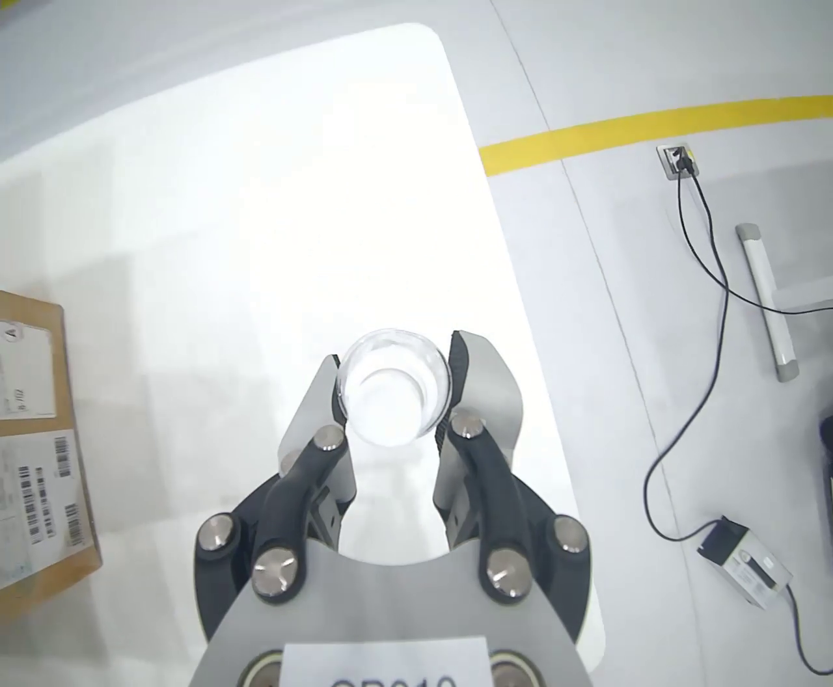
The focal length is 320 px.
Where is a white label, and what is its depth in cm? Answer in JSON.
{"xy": [432, 661], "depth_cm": 4.8}
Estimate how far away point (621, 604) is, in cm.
80.1
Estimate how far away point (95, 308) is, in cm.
25.5
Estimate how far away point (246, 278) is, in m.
0.26
